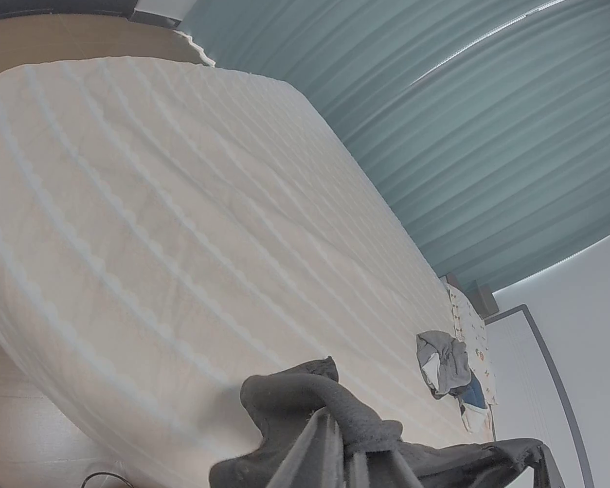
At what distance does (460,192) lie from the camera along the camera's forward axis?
1.503 metres

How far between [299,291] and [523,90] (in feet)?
5.893

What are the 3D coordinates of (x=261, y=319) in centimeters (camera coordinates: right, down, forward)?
(-6.9, 11.5, 38.1)

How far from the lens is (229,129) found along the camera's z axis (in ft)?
1.958

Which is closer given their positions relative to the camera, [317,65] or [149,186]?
[149,186]

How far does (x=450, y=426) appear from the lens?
616mm

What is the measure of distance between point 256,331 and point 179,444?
0.187 m

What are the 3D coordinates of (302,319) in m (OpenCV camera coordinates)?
(-0.006, 0.136, 0.442)

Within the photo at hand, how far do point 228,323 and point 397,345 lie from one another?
1.639ft

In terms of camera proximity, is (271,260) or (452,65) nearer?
(271,260)

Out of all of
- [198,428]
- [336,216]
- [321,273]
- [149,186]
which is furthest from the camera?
[336,216]

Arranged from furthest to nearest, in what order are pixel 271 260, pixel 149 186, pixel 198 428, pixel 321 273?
1. pixel 321 273
2. pixel 271 260
3. pixel 149 186
4. pixel 198 428

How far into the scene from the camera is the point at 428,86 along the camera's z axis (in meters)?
1.322

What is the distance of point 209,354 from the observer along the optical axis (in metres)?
0.295

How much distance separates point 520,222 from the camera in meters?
1.406

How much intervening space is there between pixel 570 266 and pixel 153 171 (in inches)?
92.77

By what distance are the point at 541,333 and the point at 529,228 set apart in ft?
2.498

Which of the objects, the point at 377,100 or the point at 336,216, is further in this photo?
the point at 377,100

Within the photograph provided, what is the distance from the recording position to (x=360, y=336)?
53.5cm

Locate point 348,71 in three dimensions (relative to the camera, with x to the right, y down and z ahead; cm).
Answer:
(24.2, -111.1, 145.4)

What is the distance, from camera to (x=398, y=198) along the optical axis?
168.3 cm

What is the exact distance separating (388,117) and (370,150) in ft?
0.787

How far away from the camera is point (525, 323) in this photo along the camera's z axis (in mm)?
1207
